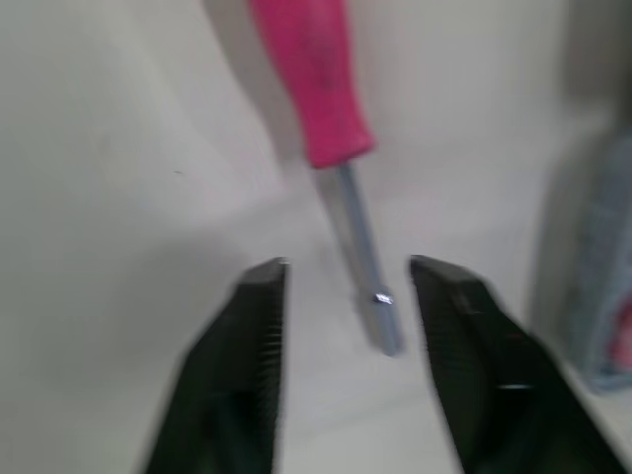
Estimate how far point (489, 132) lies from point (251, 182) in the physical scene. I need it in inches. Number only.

2.7

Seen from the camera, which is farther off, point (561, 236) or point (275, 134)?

point (561, 236)

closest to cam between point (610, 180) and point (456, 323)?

point (456, 323)

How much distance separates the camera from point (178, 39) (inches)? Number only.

3.5

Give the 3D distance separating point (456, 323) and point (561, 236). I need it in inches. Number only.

3.2

